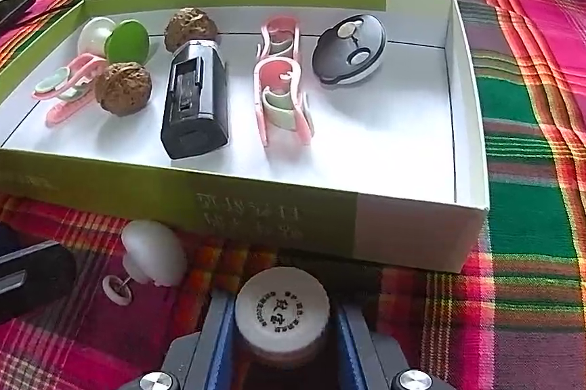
<question>Please tell me the depth of the green-rimmed white box tray at (382, 137) as seen from the camera.</question>
<answer>approximately 18 cm</answer>
<question>How far is the white cap at (284, 307) located from the green-rimmed white box tray at (382, 137)?</question>
<answer>approximately 10 cm</answer>
<question>Estimate the distance between the camera and the white cap at (284, 307).</question>
<answer>approximately 11 cm</answer>
